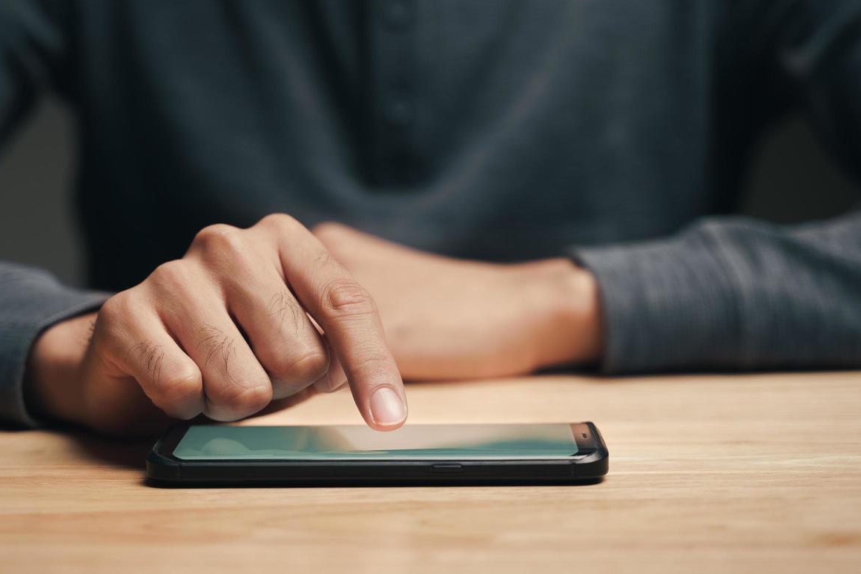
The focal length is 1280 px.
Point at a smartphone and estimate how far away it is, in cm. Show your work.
Position in the image: (375, 455)
Endpoints: (147, 458), (608, 452)
Apparent span = √((608 - 147)² + (458 - 452)²) = 461 px
True span ≈ 15.6 cm
Depth = focal length × true span / apparent span = 1280 × 15.6 / 461 = 43.3 cm
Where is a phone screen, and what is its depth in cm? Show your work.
Position in the image: (375, 442)
Endpoints: (179, 442), (575, 442)
Apparent span = 575 - 179 = 396 px
True span ≈ 13.8 cm
Depth = focal length × true span / apparent span = 1280 × 13.8 / 396 = 44.6 cm
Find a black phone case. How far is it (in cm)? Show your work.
Position in the image: (372, 469)
Endpoints: (147, 472), (608, 469)
Apparent span = √((608 - 147)² + (472 - 469)²) = 461 px
True span ≈ 15.4 cm
Depth = focal length × true span / apparent span = 1280 × 15.4 / 461 = 42.8 cm
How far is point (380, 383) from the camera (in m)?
0.44
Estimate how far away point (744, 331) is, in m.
0.57
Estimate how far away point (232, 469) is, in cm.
42.7
